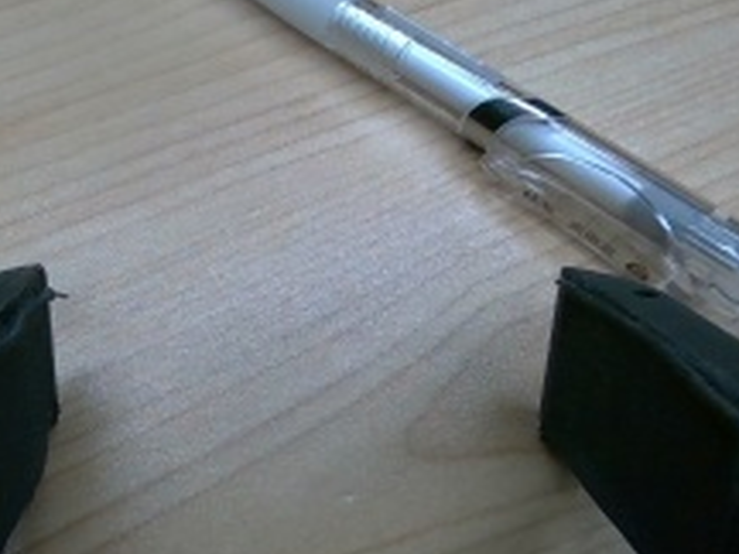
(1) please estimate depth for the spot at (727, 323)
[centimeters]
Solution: 12
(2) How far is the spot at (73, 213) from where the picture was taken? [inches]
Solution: 5
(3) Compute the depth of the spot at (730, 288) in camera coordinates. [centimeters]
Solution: 12
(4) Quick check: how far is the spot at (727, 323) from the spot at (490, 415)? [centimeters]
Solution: 4
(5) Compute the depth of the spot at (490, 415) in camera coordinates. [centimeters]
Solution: 11
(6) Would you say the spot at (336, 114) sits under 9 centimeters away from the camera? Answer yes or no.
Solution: no
